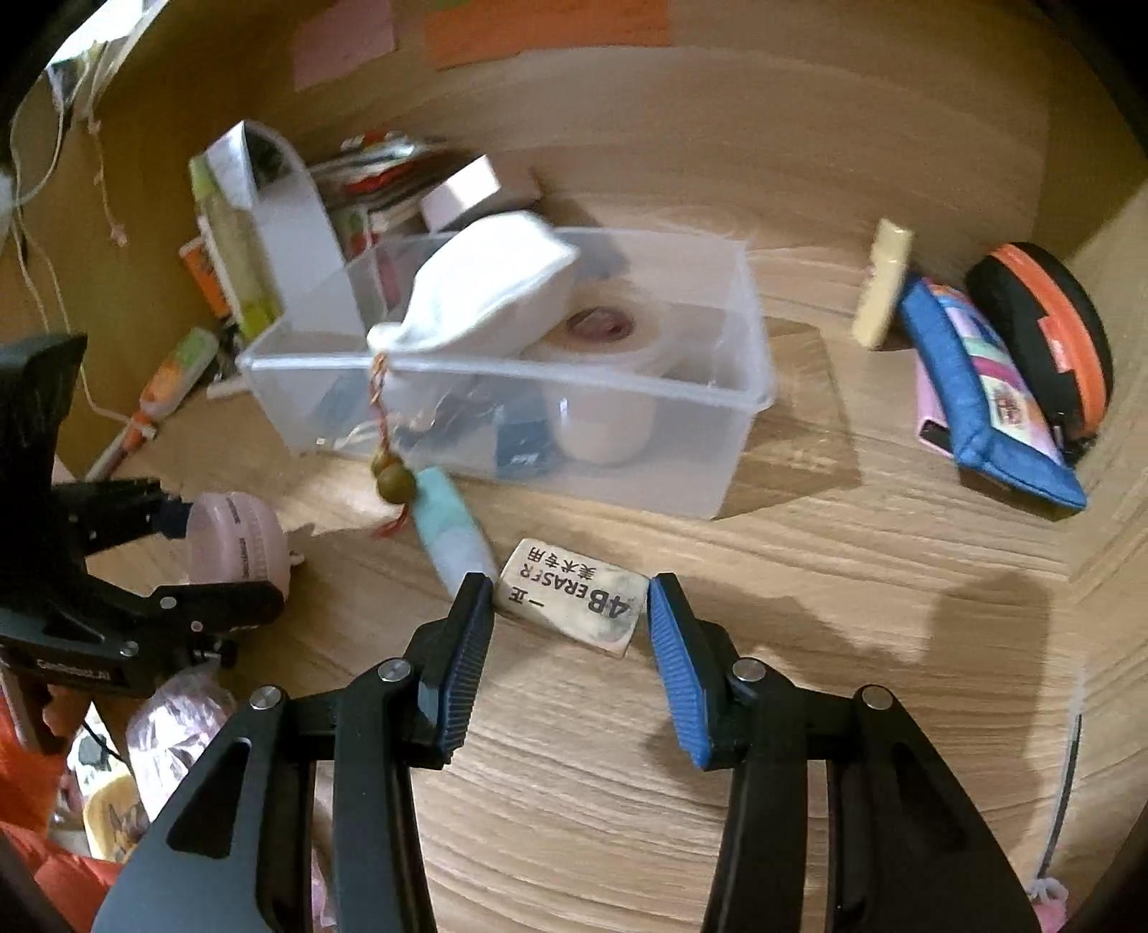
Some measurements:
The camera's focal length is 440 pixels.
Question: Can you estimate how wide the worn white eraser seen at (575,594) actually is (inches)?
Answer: 0.9 inches

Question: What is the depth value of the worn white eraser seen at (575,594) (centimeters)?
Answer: 11.4 centimeters

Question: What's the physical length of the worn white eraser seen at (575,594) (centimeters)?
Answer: 3.9 centimeters

